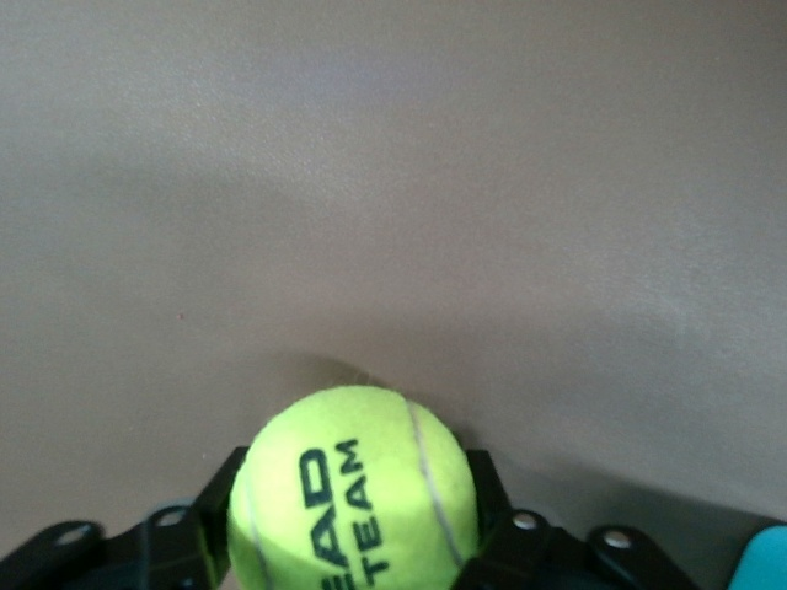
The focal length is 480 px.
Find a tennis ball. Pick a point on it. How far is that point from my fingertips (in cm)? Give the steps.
Where the fingertips would meet: pixel (365, 470), depth: about 16.4 cm
Tennis ball: pixel (353, 494), depth: about 10.8 cm
Forward = object depth - fingertip depth = 10.8 - 16.4 = -5.6 cm
Right of the fingertips: about 0.1 cm
Down from the fingertips: about -1.5 cm
Total distance = sqrt(forward^2 + right^2 + down^2) = sqrt((-5.6)^2 + 0.1^2 + (-1.5)^2) = 5.8 cm
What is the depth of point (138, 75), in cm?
14.6
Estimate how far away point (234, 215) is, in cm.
14.9
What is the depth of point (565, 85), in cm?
14.3
